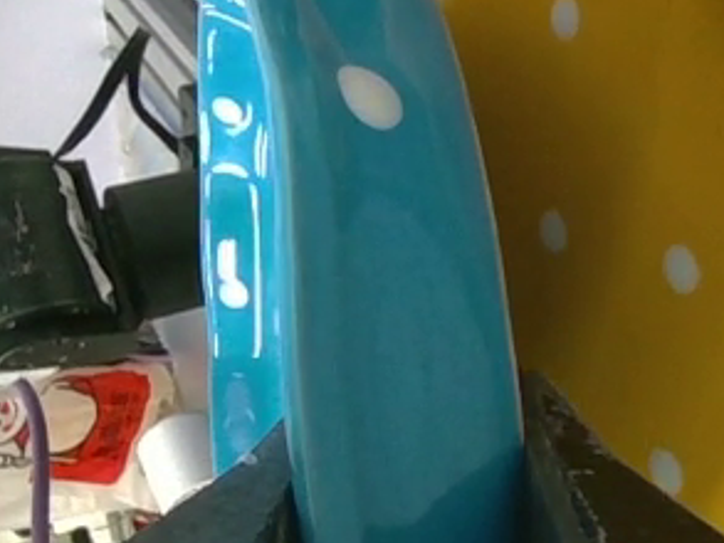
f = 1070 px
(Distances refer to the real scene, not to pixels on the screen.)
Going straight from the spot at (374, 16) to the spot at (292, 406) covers 4.7cm.
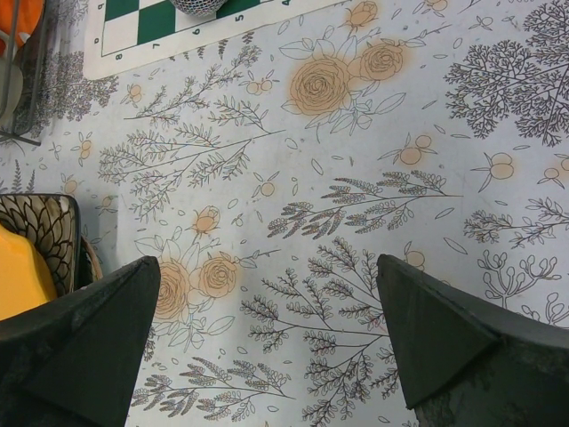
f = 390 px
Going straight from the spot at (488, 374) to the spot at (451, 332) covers 1.5cm.
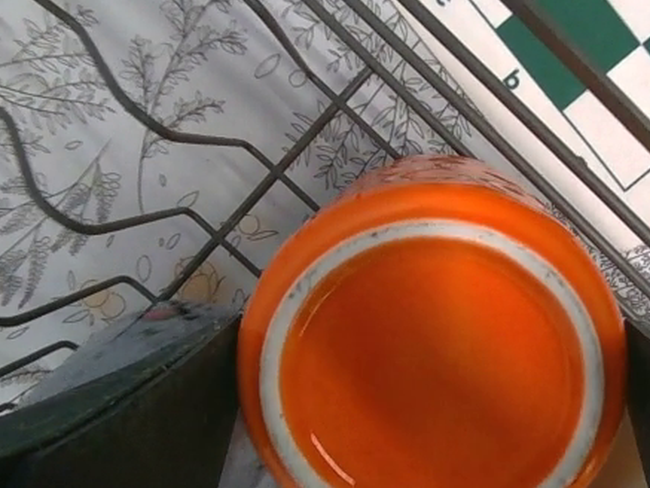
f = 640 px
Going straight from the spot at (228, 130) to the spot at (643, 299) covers 16.4cm.
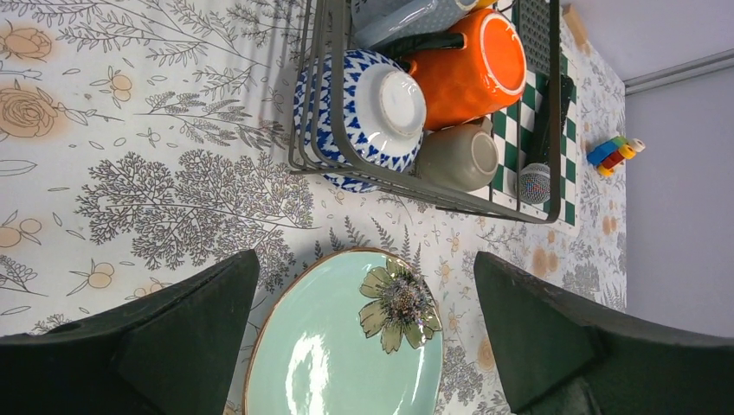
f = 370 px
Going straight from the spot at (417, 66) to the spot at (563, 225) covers 41.1cm.
